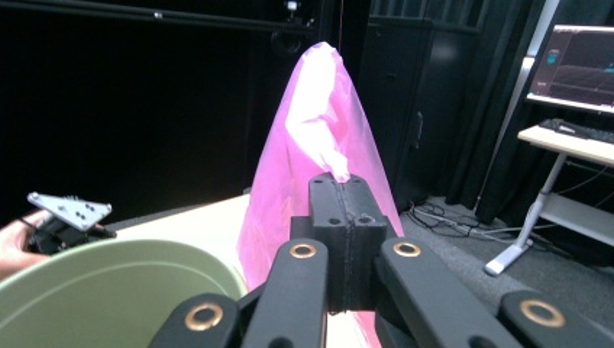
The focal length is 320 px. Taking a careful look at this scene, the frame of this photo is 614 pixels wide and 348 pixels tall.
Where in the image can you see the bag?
(319, 145)

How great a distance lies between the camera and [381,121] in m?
1.701

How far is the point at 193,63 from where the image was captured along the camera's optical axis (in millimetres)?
1348

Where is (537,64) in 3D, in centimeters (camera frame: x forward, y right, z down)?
(166.5, 123.5, -58.2)

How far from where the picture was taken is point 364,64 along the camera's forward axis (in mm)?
1675

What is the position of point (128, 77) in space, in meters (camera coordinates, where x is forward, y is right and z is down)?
(1.214, -0.691, -0.373)

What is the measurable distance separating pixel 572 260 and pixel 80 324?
7.581ft

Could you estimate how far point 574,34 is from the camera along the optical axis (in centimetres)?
154.0

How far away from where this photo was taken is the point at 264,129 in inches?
67.79

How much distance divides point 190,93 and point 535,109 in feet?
6.045

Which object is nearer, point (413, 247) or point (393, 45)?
point (413, 247)

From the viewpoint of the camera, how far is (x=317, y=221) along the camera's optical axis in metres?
0.082

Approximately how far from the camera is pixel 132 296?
33.5 cm

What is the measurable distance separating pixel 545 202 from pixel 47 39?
7.510 feet

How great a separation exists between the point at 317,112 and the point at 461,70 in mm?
1995

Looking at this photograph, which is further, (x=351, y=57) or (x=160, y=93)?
(x=351, y=57)

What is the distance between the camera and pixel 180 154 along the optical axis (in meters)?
1.480

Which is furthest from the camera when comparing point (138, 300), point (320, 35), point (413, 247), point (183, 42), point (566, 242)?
point (566, 242)
